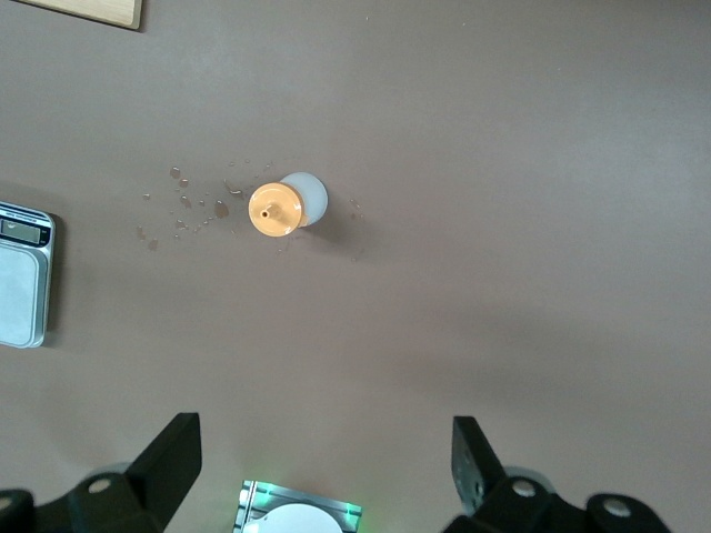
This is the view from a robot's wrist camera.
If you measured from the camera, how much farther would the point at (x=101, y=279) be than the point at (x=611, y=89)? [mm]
82 mm.
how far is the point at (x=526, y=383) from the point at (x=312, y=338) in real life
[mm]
319 mm.
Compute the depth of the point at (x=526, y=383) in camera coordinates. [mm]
628 mm.
